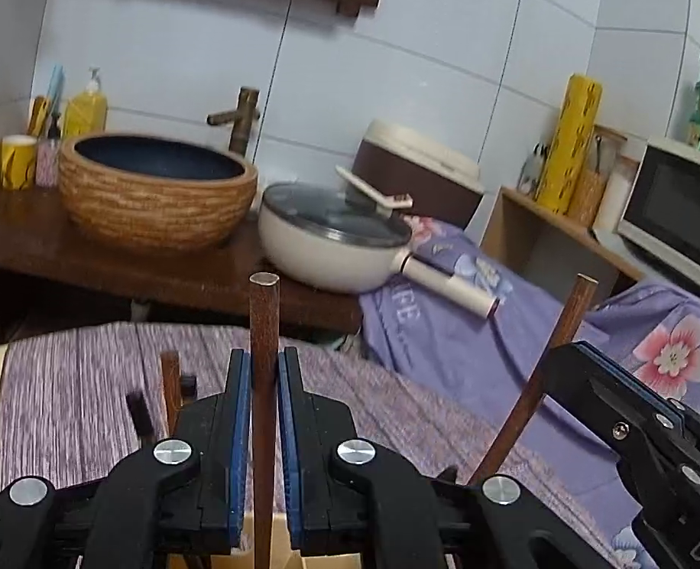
Tell me how far into the scene the surface at (222, 349) sits, measured from the camera. (in cm) Digits only. Answer: 57.7
Which one is less deep in the scene, the surface at (401, 25) or the surface at (562, 269)? Answer: surface at (401, 25)
Find the depth of the surface at (393, 242). (in cm) Digits only. Answer: 79.9
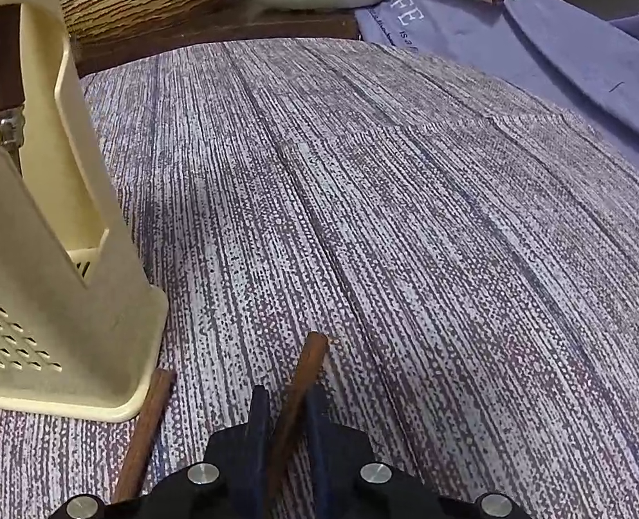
Tell me how far into the scene the surface at (0, 46) sits, measured from the camera. (in cm) Digits only. Answer: 6.5
Which one is less deep in the scene, the surface at (427, 346) or the surface at (2, 356)? Answer: surface at (2, 356)
Find the depth of the surface at (303, 155). (in cm) Digits only. Answer: 23.4
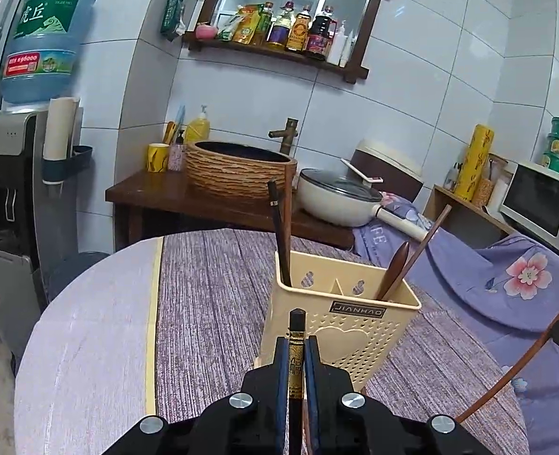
Tell me how far into the scene the surface at (326, 214) sits, measured from the camera. (in cm) Digits only. Answer: 88.0
Which one is less deep in the scene, the surface at (163, 380) or the surface at (227, 368)? Answer: surface at (163, 380)
Find the depth of the surface at (281, 49). (in cm) Digits only. Answer: 99.6
